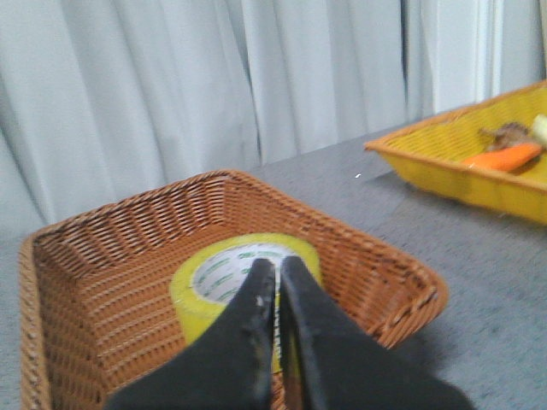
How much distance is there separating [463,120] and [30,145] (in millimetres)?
596

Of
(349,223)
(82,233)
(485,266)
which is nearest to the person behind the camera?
(485,266)

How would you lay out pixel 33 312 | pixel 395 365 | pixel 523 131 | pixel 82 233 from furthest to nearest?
pixel 523 131
pixel 82 233
pixel 33 312
pixel 395 365

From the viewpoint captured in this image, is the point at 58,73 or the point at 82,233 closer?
the point at 82,233

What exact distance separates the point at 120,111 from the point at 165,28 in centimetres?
13.2

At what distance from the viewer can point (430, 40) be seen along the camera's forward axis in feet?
2.752

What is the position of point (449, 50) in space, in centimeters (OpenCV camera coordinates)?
(35.9, -28.0, 86.8)

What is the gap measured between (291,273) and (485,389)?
0.236 metres

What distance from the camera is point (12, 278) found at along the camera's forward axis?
482 millimetres

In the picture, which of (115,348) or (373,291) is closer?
(373,291)

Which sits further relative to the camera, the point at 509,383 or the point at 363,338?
the point at 509,383

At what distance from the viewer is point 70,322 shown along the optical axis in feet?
1.098

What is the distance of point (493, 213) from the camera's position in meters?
0.461

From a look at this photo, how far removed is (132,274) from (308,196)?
25.7 centimetres

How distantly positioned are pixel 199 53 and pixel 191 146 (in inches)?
5.62

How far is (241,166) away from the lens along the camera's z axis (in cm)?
69.9

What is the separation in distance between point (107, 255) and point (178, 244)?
74mm

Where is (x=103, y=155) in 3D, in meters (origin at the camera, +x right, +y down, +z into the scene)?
(-0.243, -0.046, 0.604)

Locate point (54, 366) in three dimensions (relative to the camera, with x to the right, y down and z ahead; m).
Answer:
(-0.134, 0.109, 0.260)

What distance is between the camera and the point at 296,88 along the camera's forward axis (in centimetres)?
72.5

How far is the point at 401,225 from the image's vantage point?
1.537 feet

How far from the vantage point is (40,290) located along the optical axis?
1.091ft

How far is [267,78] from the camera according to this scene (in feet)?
2.229
